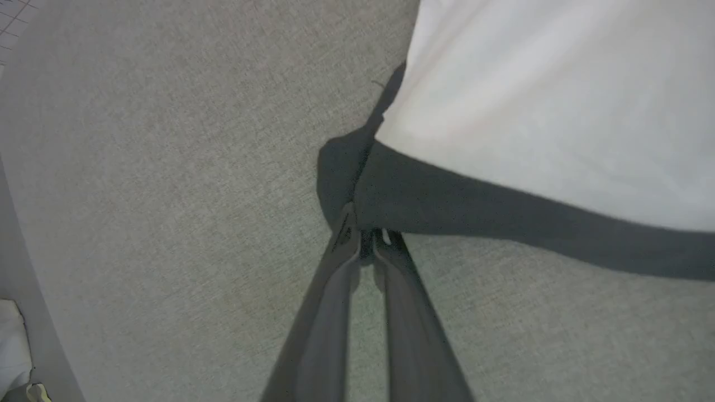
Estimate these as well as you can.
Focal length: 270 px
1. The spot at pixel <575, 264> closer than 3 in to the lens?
no
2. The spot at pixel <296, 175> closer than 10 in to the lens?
yes
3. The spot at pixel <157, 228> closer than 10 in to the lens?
yes
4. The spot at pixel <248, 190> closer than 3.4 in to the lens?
no
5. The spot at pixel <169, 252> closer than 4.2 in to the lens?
no
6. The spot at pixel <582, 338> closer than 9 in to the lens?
yes
